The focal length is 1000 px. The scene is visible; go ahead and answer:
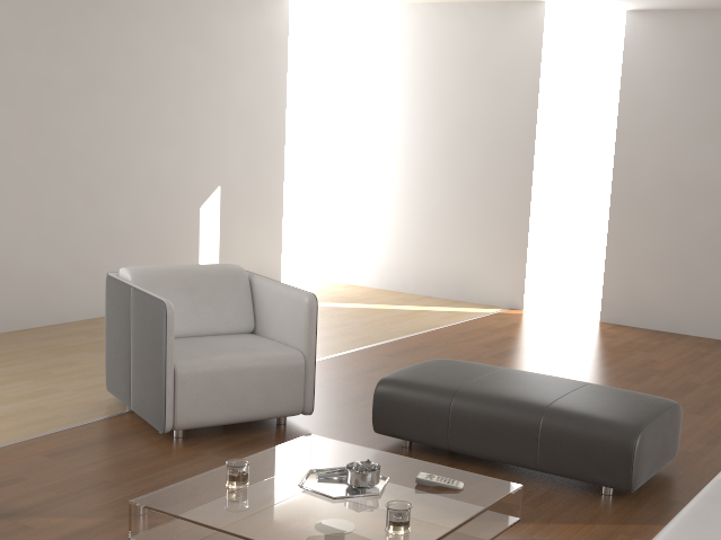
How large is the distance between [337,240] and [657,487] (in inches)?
226

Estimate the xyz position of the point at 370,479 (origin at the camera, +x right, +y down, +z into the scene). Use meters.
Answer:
(0.03, 0.68, 3.22)

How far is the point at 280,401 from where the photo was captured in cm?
482

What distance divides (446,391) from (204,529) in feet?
5.11

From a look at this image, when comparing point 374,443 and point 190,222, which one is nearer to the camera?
point 374,443

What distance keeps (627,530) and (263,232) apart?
5.63 m

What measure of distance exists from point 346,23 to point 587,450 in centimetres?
620

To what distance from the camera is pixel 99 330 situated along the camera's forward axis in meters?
6.99

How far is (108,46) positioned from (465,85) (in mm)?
3033

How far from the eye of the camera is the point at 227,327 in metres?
5.24

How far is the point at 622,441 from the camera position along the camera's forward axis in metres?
3.95

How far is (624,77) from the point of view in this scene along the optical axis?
311 inches

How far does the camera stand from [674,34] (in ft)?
25.1

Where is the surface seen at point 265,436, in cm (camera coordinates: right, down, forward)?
(-45, 79, 475)

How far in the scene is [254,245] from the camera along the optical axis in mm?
8802

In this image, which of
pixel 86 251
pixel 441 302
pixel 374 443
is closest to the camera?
pixel 374 443

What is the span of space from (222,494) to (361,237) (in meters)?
6.41

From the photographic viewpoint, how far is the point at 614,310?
810 centimetres

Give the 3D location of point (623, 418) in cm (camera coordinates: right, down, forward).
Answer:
(109, 62, 405)

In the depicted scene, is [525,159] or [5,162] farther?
[525,159]

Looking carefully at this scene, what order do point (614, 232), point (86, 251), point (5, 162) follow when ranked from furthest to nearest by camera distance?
point (614, 232) → point (86, 251) → point (5, 162)

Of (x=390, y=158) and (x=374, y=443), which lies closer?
(x=374, y=443)

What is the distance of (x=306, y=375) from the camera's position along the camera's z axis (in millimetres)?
4892
